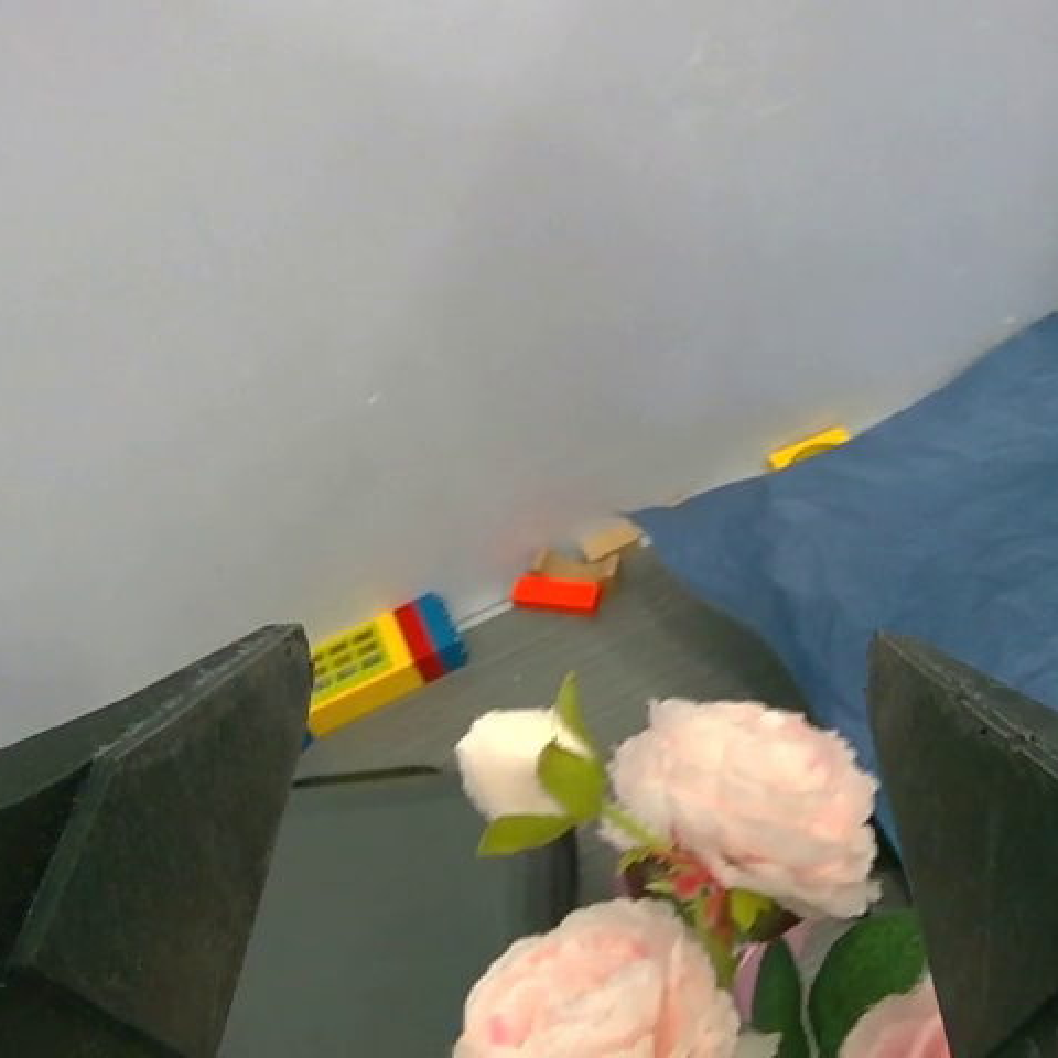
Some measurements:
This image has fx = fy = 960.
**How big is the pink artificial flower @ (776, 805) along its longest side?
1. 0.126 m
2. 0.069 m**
2.

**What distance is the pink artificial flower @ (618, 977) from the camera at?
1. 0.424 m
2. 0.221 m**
2.

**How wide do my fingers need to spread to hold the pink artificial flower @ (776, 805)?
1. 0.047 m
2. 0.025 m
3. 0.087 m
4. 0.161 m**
1.

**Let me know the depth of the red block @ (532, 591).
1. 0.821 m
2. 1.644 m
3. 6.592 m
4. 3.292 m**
1.

